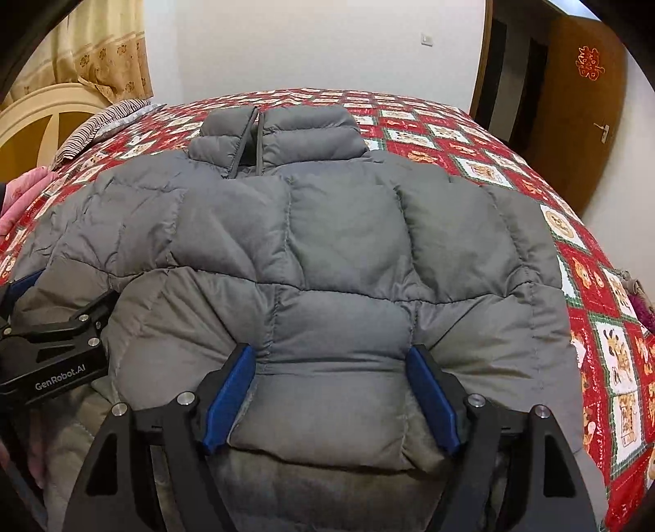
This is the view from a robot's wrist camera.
* **Distance (the bed located at (471, 139), the grey puffer jacket located at (344, 254)):** 19.8 inches
* **camera depth of the bed located at (471, 139):** 16.2 inches
* **the grey puffer jacket located at (344, 254) distance from viewpoint:** 4.7 inches
* **nearest pick (the spot at pixel (346, 404), the spot at pixel (324, 264)):** the spot at pixel (346, 404)
* **more remote of the spot at pixel (429, 416) and the spot at pixel (308, 316):** the spot at pixel (308, 316)
* **distance the spot at pixel (429, 416) to the spot at pixel (407, 129):** 19.2 inches
* **measured depth of the spot at pixel (272, 202):** 5.3 inches
